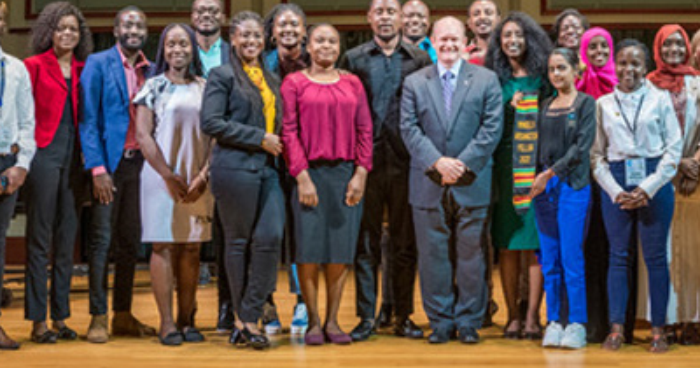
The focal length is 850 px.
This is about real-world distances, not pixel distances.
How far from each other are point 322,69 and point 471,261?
1030 millimetres

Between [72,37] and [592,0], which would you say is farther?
[592,0]

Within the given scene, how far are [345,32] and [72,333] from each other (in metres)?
5.73

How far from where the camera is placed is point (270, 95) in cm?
364

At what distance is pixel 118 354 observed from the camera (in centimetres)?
342

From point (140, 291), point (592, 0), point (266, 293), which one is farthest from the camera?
point (592, 0)

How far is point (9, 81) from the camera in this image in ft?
11.5

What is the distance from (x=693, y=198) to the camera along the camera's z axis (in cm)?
363

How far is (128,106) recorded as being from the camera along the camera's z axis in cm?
388

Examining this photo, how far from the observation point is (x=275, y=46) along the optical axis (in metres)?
4.15

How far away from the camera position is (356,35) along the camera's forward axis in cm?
916

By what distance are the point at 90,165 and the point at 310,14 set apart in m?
5.43

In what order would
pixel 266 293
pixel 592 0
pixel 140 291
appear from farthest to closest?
pixel 592 0 > pixel 140 291 > pixel 266 293

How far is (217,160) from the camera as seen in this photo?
137 inches

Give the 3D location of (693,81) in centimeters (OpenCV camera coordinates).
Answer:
(153, -46, 370)

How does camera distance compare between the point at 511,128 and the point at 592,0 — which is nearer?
the point at 511,128

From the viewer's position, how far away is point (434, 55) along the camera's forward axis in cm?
395

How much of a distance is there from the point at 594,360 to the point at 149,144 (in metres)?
2.00

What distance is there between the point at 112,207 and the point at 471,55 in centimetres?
183

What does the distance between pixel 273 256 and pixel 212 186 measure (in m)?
0.38

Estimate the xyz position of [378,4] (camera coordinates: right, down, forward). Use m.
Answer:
(0.13, -0.81, 3.84)

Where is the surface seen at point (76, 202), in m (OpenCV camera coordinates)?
(-1.21, 0.08, 3.87)

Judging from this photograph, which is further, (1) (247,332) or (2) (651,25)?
(2) (651,25)
